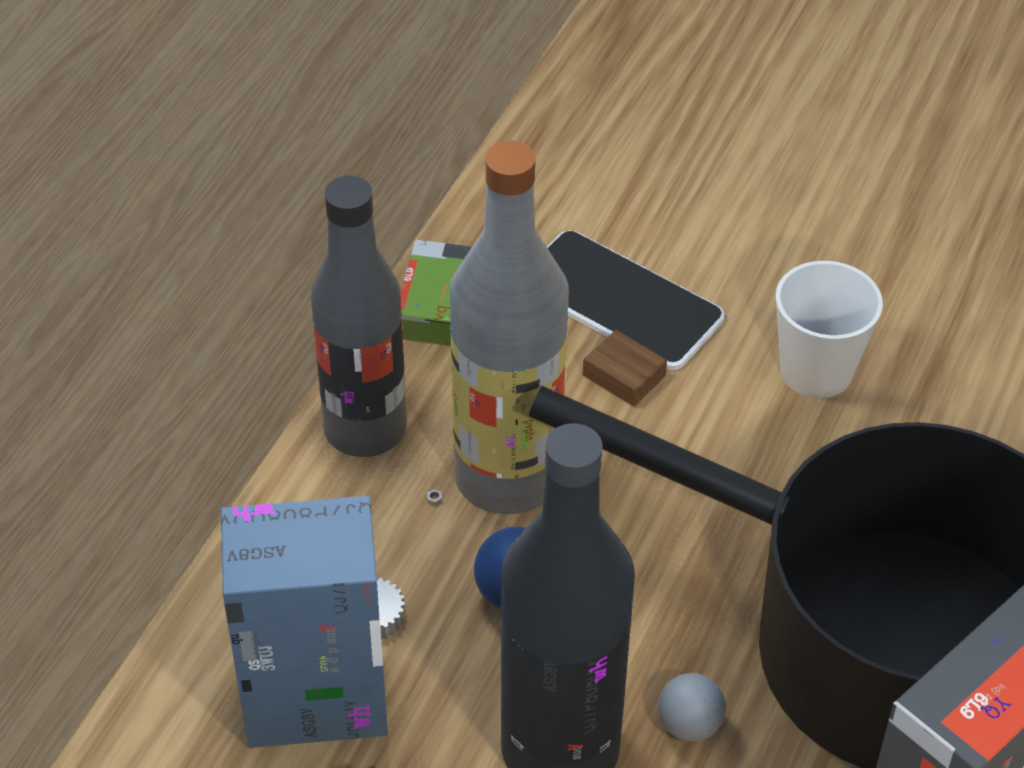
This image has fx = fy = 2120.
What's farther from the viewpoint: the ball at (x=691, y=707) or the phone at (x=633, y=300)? phone
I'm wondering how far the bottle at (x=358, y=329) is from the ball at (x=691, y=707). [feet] 1.1
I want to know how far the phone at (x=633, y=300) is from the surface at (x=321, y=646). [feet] 1.4
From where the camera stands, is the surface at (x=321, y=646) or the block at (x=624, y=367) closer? surface at (x=321, y=646)
